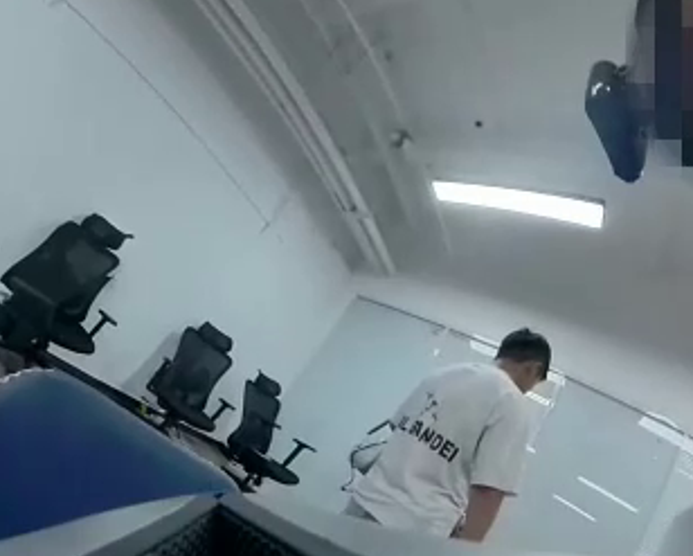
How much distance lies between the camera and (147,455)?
0.25 meters

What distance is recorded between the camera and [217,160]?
2679 mm

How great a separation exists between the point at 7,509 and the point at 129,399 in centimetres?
279.9

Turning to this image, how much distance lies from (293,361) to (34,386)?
3.72m

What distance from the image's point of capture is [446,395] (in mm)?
1177

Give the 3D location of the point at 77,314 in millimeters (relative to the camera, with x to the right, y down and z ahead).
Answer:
(-1808, 204, 1817)

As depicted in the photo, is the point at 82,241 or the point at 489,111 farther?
the point at 489,111

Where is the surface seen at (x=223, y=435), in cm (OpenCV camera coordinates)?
(-120.2, 165.8, 314.0)

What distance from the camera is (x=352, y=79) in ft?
9.44

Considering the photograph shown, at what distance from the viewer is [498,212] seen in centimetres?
386.6

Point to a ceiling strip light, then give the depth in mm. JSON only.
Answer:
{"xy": [518, 205], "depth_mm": 2482}

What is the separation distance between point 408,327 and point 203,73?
9.792 ft

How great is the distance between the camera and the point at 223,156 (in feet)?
8.93

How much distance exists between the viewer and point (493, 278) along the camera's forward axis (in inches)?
140.79

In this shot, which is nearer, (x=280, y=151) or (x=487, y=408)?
(x=487, y=408)

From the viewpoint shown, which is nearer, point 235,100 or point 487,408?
point 487,408

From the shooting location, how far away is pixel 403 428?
115.9 centimetres

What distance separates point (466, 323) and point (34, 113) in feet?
12.76
